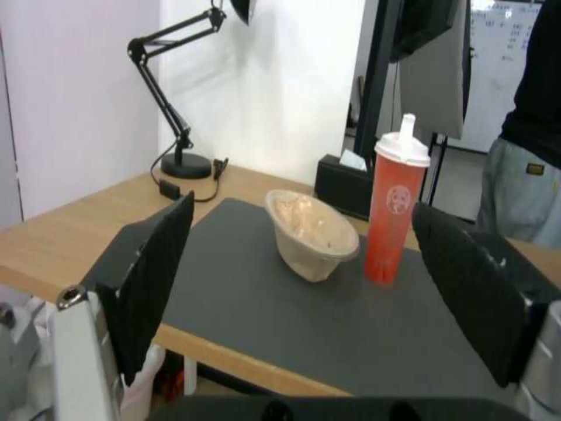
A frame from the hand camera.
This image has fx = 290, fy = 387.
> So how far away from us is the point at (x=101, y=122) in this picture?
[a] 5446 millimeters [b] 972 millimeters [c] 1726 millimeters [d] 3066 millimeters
b
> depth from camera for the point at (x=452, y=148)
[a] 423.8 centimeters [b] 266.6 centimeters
b
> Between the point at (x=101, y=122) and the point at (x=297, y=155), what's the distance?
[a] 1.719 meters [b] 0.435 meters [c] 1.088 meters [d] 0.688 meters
d
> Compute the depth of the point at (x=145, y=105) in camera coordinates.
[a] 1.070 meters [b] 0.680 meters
a
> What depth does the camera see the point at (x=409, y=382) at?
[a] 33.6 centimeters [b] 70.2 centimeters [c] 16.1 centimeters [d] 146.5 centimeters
a
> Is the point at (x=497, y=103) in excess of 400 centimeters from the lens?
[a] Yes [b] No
b
